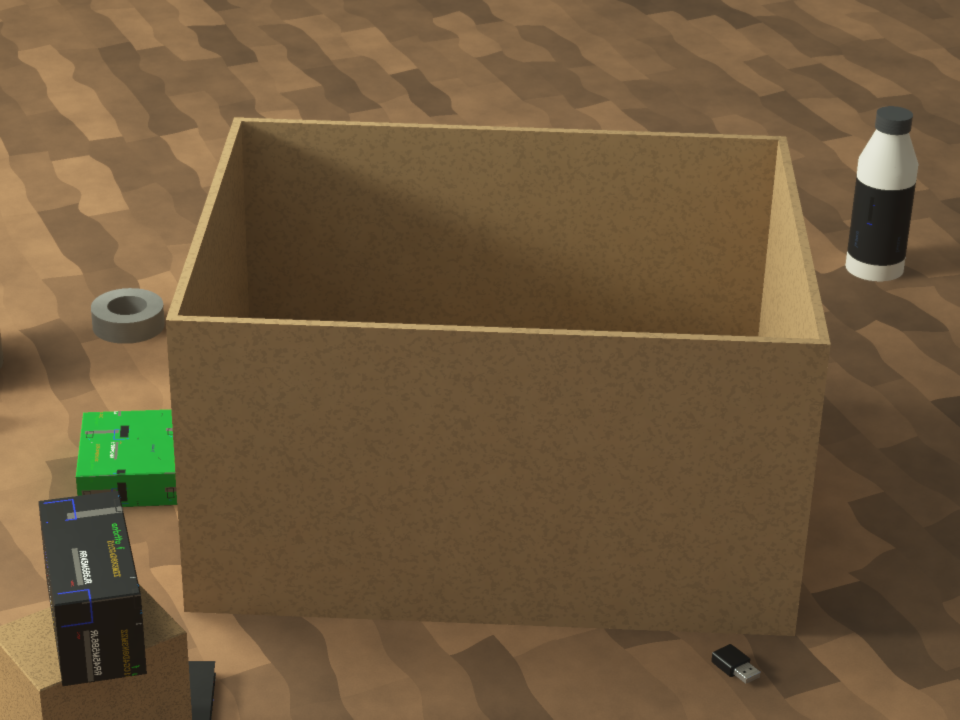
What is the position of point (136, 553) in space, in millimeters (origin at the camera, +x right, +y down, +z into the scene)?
(-234, 132, 1433)

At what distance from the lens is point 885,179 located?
174.7 centimetres

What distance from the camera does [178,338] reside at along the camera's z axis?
4.176 feet

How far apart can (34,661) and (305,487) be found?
0.23m

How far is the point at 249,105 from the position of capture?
2.09m

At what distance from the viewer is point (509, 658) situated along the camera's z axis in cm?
134.4

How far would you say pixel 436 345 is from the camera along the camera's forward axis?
1.27 metres

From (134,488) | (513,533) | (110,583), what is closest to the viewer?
(110,583)

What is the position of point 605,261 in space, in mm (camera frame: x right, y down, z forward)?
(94, -73, 1567)

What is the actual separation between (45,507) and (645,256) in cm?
54.8

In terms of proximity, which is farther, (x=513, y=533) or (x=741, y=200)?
(x=741, y=200)

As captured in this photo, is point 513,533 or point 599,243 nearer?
point 513,533

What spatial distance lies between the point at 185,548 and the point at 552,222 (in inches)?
15.18

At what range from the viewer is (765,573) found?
134.6cm

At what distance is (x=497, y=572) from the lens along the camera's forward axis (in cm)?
135.3

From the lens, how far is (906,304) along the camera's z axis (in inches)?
69.32

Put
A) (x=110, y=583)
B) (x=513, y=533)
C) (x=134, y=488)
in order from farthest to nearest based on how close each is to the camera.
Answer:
1. (x=134, y=488)
2. (x=513, y=533)
3. (x=110, y=583)

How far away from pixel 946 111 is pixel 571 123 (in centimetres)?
38.2

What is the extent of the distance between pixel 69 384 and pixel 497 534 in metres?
0.44

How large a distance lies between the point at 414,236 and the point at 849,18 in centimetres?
93.4

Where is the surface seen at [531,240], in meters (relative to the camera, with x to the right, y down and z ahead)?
(0.038, -0.089, 1.560)

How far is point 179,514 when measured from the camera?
1.34m
